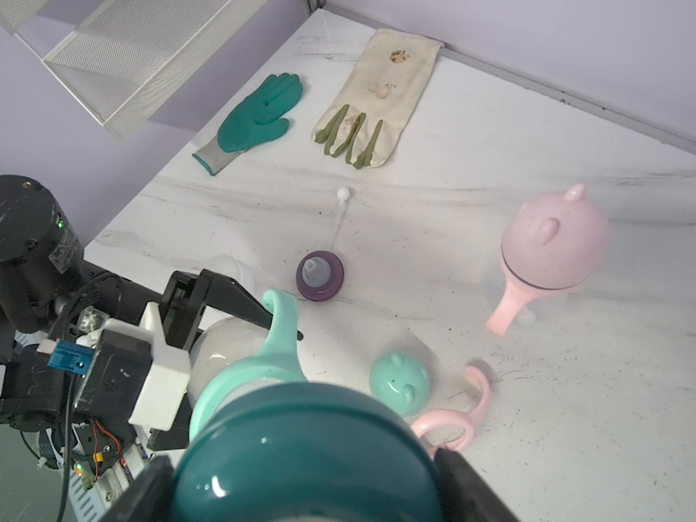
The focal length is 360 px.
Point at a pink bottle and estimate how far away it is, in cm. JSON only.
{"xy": [557, 233], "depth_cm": 26.0}
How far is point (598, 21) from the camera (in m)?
0.427
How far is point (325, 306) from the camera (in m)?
0.487
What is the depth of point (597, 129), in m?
0.464
